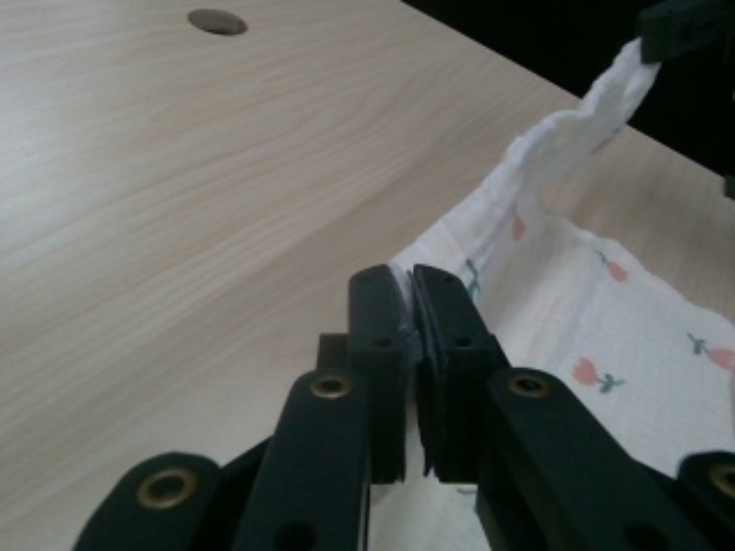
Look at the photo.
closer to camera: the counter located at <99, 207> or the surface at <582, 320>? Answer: the counter located at <99, 207>
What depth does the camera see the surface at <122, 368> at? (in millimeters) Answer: 196mm
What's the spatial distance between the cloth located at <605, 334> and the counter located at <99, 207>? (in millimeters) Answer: 281mm
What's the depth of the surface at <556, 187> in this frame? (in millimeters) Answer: 384mm
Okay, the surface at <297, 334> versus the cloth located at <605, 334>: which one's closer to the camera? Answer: the surface at <297, 334>
